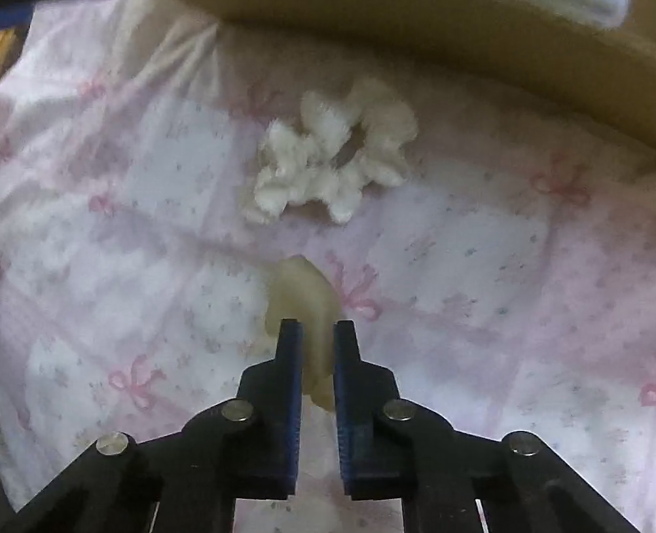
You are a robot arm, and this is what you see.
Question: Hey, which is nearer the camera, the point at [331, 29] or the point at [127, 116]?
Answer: The point at [331, 29]

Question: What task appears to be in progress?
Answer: The gripper appears to be positioned to pick up a small beige object from the surface.

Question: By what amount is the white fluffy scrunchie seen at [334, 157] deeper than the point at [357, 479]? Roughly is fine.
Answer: ~6 cm

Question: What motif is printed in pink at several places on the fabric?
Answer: Ribbon bows

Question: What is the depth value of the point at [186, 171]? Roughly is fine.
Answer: ~17 cm

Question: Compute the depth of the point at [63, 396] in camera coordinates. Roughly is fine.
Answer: ~15 cm

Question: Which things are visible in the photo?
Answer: Gripper, scrunchie, beige object, patterned cloth, box edge

